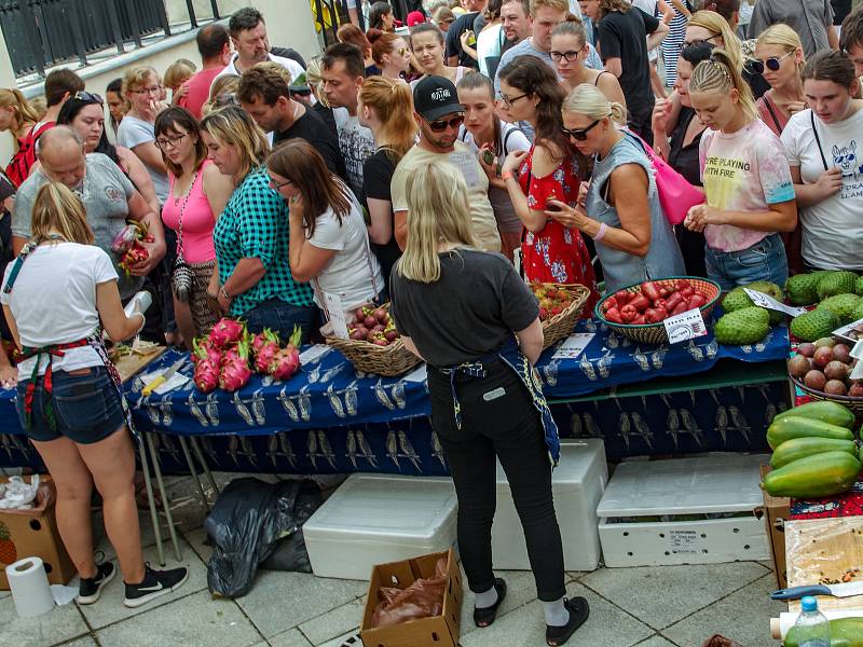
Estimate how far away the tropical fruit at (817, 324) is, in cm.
370.5
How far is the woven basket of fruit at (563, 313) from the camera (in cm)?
423.0
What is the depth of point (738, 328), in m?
3.85
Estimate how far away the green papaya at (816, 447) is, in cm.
307.8
